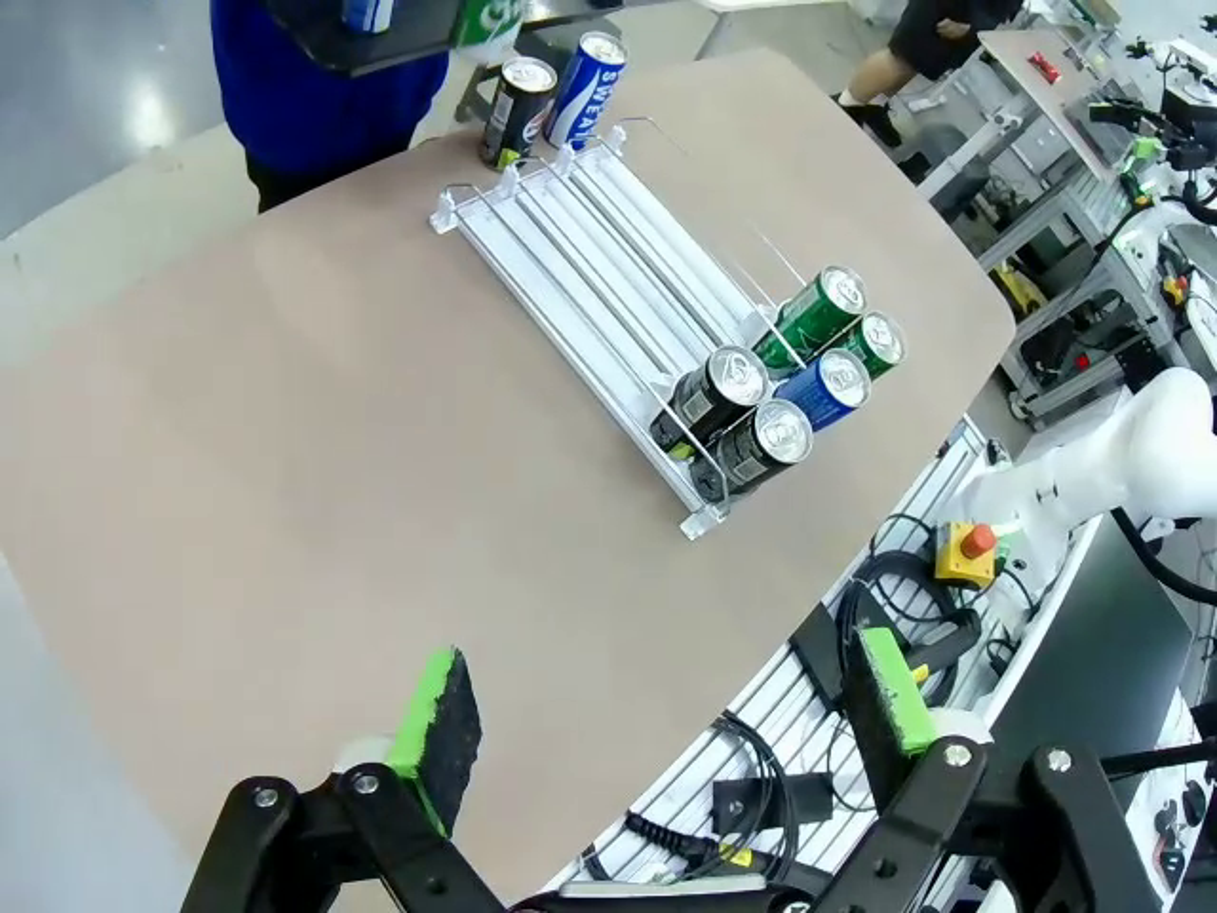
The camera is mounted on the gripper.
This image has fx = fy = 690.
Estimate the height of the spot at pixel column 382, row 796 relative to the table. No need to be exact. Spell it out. Forty centimetres
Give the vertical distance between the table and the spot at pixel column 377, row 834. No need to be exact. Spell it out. Forty-one centimetres
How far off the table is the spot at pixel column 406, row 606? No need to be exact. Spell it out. Zero centimetres
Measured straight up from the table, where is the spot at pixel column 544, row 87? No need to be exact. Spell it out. Eleven centimetres
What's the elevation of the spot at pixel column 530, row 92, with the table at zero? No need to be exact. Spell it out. Eleven centimetres
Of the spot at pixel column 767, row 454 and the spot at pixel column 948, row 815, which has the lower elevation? The spot at pixel column 767, row 454
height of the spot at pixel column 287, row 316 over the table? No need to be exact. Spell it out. Zero centimetres
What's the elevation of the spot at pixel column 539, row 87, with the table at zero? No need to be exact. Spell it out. Eleven centimetres
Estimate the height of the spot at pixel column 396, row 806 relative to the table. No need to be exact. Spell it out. Forty centimetres
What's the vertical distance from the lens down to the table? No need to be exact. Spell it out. Fifty-two centimetres
